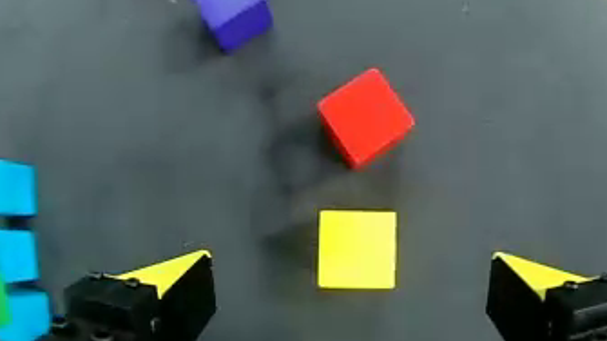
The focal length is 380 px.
If the red cube @ (366, 116) were spun around to face directly away from the purple cube @ (229, 8), which side of the picture would it be facing, right or left? -> right
If the purple cube @ (229, 8) is dragged toward the red cube @ (366, 116), which side of the purple cube @ (229, 8) leads, left or right? -> right
